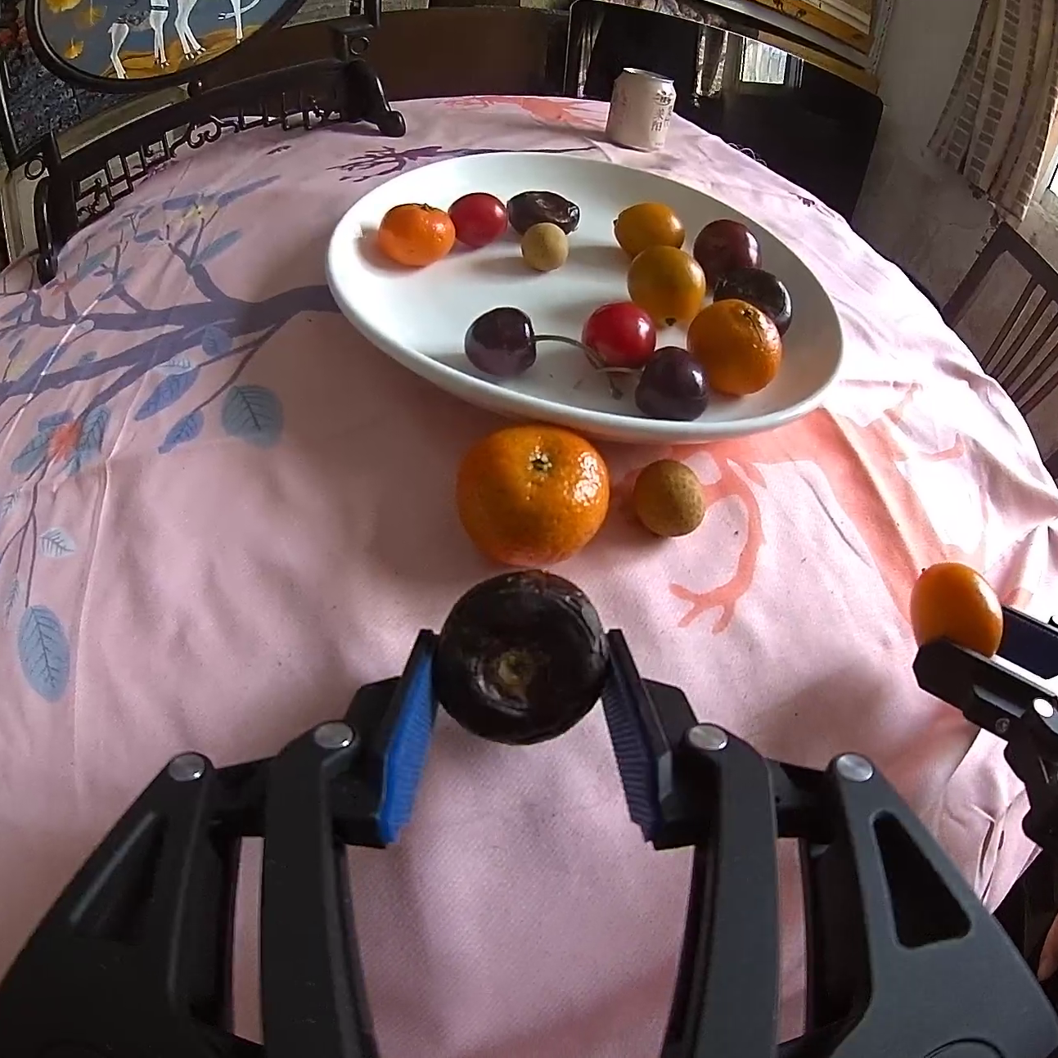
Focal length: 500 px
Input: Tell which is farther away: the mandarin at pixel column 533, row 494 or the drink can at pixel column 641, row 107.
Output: drink can
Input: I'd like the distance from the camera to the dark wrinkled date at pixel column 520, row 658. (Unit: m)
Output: 0.108
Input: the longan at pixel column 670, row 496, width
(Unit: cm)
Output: 2.7
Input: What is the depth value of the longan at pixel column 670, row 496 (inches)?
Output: 6.1
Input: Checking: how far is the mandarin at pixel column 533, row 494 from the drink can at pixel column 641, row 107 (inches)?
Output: 19.1
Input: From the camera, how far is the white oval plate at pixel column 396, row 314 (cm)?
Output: 20.2
